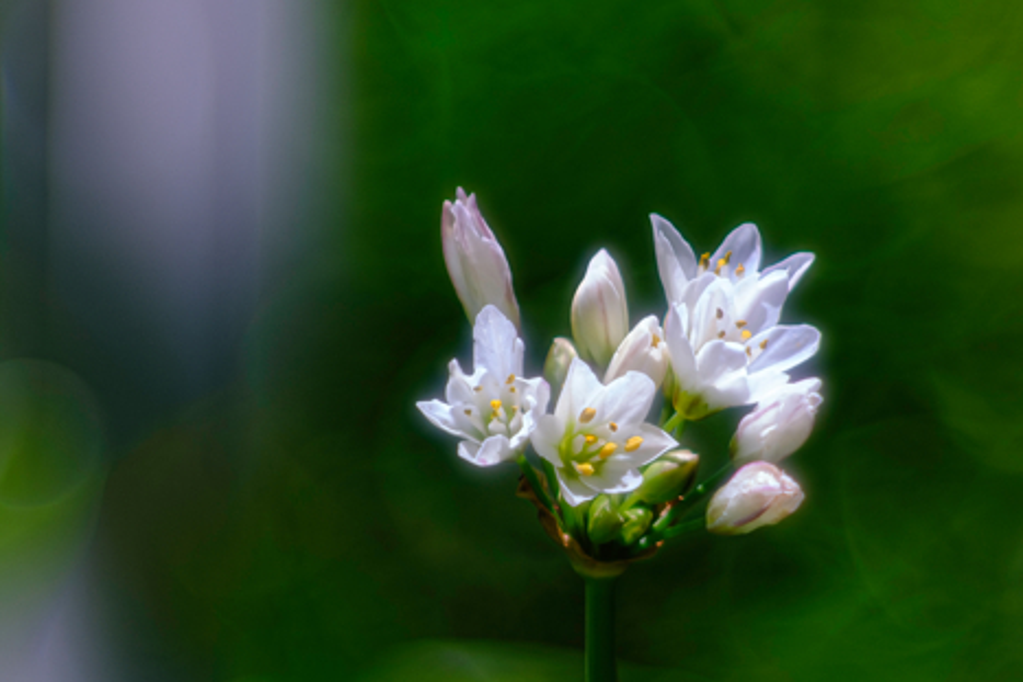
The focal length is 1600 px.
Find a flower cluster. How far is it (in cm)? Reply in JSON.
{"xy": [636, 393], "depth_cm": 15.2}
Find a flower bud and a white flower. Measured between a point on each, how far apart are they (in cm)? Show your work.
Flower bud: at (476, 259), depth ~ 16.0 cm
White flower: at (728, 321), depth ~ 16.9 cm
Gap across the image ~ 2.7 cm
Depth gap = 16.9 - 16.0 = 0.9 cm
Total distance = sqrt(gap across the image**2 + depth gap**2) = sqrt(2.7**2 + 0.9**2) = 2.8 cm
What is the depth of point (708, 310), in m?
0.166
